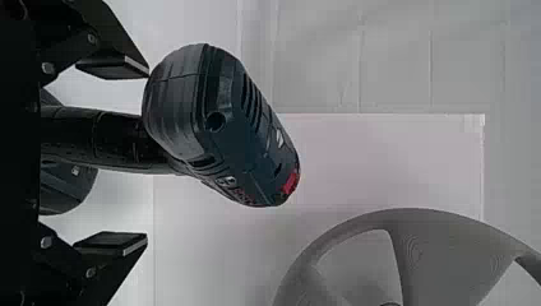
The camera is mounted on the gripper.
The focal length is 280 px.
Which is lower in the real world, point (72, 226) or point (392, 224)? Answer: It's point (392, 224).
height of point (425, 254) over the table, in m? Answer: It's 0.09 m up.
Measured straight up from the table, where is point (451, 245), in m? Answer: It's 0.10 m up.
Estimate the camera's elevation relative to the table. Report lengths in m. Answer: It's 0.34 m up.
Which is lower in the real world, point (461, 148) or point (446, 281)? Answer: Point (461, 148) is lower.
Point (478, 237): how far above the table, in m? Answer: It's 0.10 m up.
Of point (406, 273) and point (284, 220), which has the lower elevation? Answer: Point (284, 220) is lower.
